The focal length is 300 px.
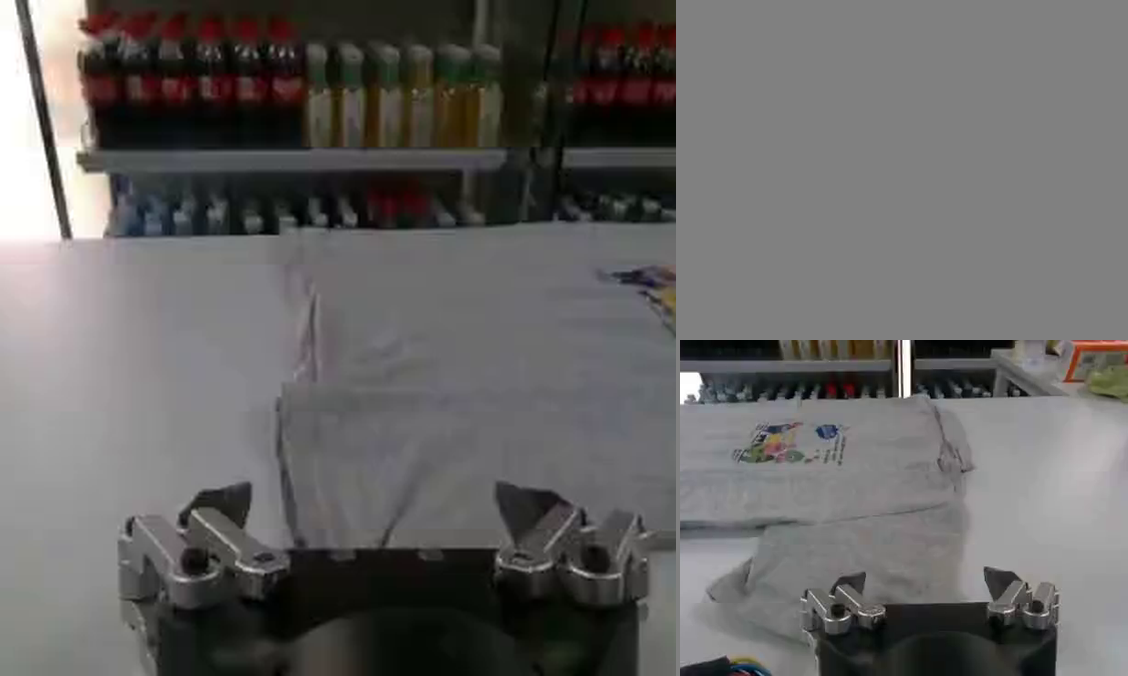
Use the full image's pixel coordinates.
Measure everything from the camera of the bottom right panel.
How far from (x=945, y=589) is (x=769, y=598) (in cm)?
13.6

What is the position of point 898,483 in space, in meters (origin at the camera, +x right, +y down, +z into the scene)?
(-0.006, -0.029, 0.362)

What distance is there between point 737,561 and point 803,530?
61mm

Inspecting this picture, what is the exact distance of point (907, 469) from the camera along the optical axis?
0.390 m

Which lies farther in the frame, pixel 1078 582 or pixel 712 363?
pixel 712 363

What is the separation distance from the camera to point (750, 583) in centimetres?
24.6

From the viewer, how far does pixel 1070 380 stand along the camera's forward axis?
75.7 cm

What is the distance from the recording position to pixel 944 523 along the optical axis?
1.005 ft

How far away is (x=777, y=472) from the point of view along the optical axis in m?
0.387

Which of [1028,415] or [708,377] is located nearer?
[1028,415]

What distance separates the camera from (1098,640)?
202 millimetres

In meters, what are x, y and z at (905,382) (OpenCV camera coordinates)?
(0.006, -0.497, 1.205)

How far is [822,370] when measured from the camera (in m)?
1.246

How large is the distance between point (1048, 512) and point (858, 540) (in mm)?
205

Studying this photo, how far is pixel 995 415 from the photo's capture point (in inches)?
21.63

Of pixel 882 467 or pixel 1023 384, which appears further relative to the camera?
pixel 1023 384

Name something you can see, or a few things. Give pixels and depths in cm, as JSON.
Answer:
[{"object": "logo", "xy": [789, 440], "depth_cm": 46.2}]

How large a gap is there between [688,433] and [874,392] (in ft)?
3.396
